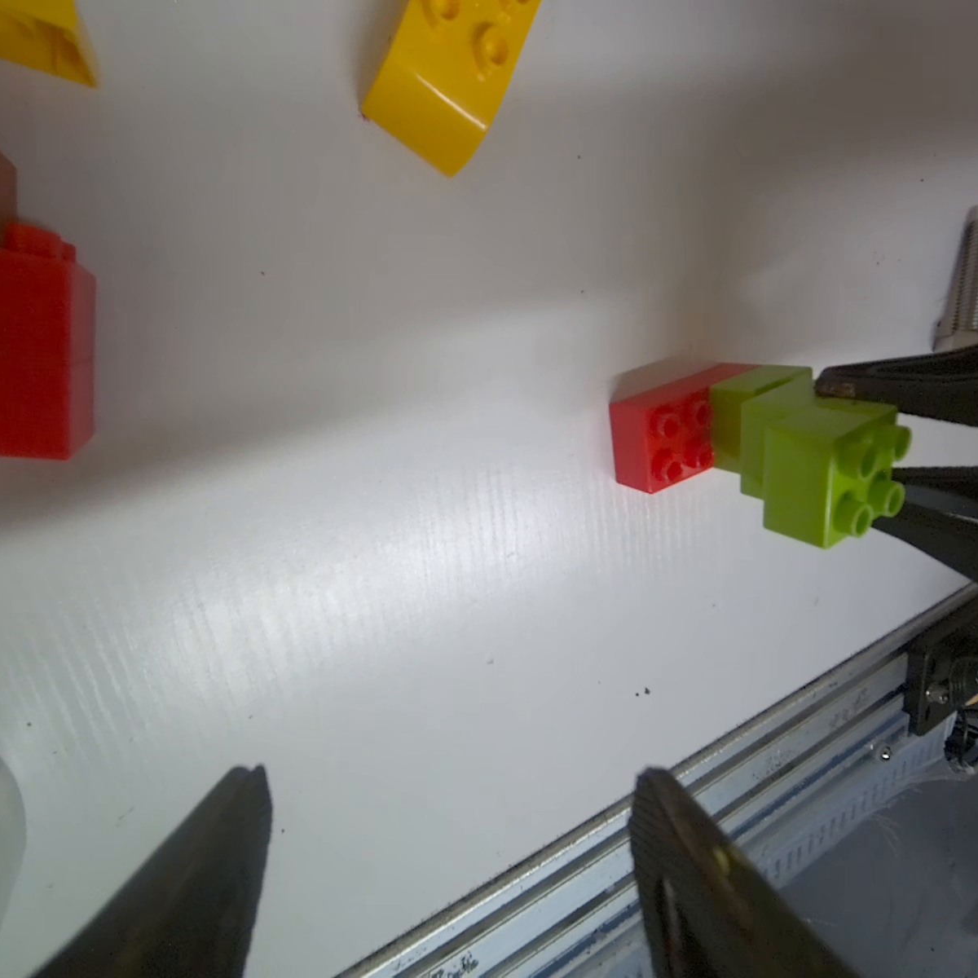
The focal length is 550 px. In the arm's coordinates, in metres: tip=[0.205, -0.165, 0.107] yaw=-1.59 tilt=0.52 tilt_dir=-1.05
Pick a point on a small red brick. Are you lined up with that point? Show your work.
Small red brick: pixel (661, 434)
Spot straight below the gripper: (323, 597)
Offset right in the picture ≈ 0.117 m
Offset up in the picture ≈ 0.046 m
Picture right, in the arm's axes = (cos(yaw), sin(yaw)) = (cos(-1.59), sin(-1.59)) = (-0.019, -1.000)
Picture up, in the arm's axes = (-sin(yaw), cos(yaw)) = (1.000, -0.019)
Move = offset right × picture right + offset up × picture up = 0.117 × (-0.019, -1.000) + 0.046 × (1.000, -0.019) = (0.044, -0.118) m
Goal = tip + move = (0.205, -0.165) + (0.044, -0.118) = (0.249, -0.283) m
Length of the move = √(0.044² + (-0.118)²) = 0.126 m
Lined up (within 0.02 m)? 0.126 ≥ 0.02, so no
